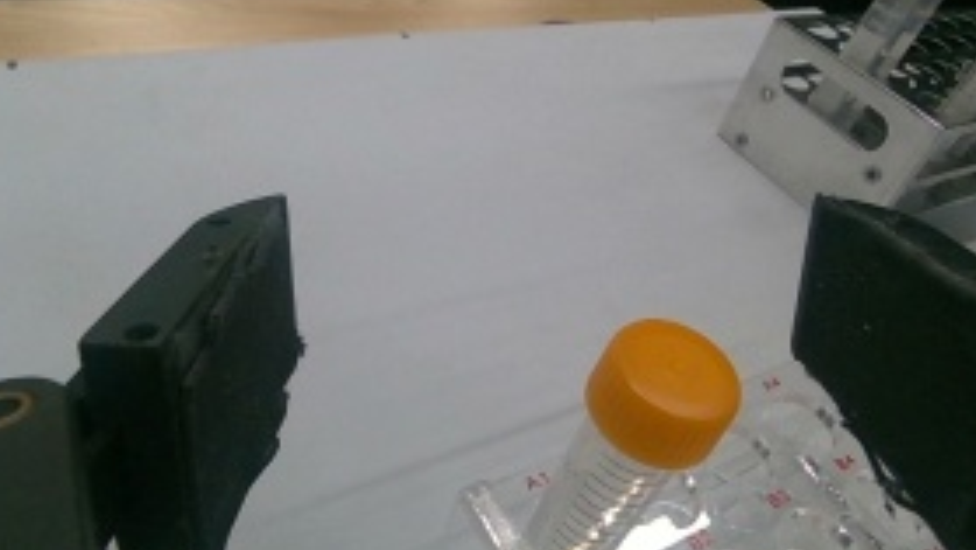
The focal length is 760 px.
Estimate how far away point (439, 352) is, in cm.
26.6
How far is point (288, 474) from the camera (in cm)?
21.7
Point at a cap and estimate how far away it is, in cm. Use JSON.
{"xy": [662, 383], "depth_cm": 11.0}
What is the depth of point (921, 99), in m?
0.35
